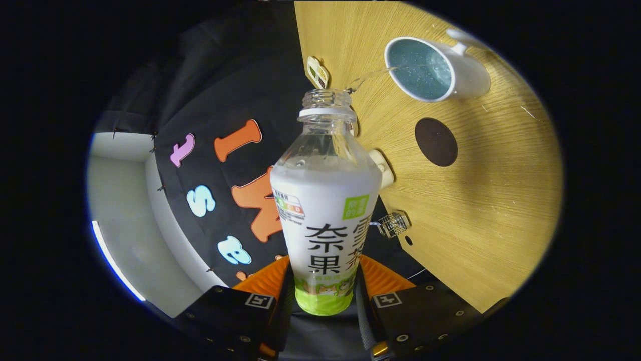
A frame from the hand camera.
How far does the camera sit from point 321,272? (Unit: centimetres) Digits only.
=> 9.0
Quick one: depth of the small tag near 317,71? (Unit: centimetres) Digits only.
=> 43.3
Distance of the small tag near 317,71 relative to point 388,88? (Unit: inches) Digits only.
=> 13.6
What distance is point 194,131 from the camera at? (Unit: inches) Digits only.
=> 28.0
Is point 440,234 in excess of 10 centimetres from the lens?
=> Yes.
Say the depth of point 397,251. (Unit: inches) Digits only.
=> 30.3
